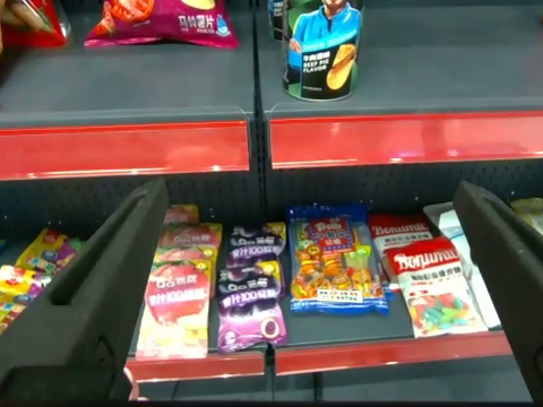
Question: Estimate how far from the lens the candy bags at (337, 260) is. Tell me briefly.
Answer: About 25.9 inches from the camera.

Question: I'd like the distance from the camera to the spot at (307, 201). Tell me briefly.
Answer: Close to 30.0 inches.

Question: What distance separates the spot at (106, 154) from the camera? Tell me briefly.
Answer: Maybe 11.8 inches.

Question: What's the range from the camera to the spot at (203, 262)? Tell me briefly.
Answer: Close to 25.9 inches.

